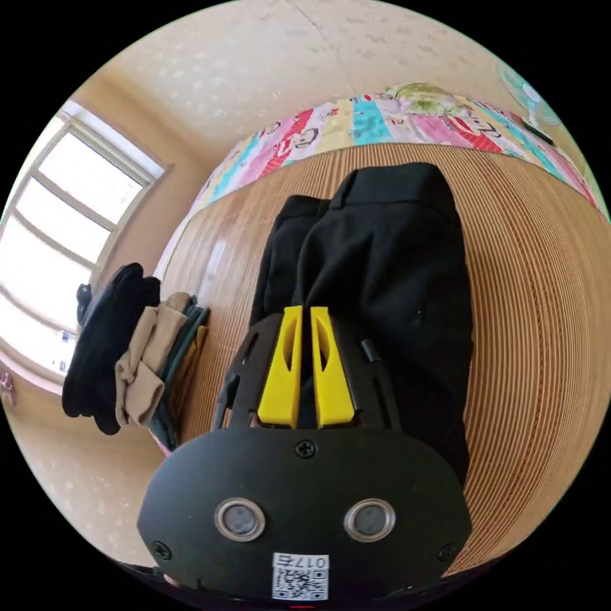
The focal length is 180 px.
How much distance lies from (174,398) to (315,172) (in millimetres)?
582

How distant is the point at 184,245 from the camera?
57.8 cm

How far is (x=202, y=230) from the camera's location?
0.529 m

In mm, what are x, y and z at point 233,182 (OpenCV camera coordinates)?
(-271, -500, 562)

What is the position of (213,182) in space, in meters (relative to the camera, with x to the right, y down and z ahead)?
(-0.472, -0.676, 0.723)

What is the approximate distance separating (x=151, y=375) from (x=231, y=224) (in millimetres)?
413

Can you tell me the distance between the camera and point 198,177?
106.5 centimetres

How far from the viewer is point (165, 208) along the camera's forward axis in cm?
94.1

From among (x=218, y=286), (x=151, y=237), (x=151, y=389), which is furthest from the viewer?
(x=151, y=237)

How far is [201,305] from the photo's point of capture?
0.380m

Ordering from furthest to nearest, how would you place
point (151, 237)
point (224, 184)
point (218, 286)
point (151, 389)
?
point (151, 237) > point (224, 184) > point (218, 286) > point (151, 389)

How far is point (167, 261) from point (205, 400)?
65.3 centimetres

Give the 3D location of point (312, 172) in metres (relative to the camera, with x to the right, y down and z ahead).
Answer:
(0.021, -0.330, 0.351)

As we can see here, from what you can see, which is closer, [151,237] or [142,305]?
[142,305]

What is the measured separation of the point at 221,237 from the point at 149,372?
0.374m

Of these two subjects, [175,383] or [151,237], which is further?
[151,237]

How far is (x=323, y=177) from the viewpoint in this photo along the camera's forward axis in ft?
1.071

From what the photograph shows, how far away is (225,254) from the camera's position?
1.304 ft

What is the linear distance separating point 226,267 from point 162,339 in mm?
207

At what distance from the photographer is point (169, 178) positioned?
890mm

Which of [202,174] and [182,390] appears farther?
[202,174]

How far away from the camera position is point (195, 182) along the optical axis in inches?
41.67

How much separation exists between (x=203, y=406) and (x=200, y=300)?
240 mm
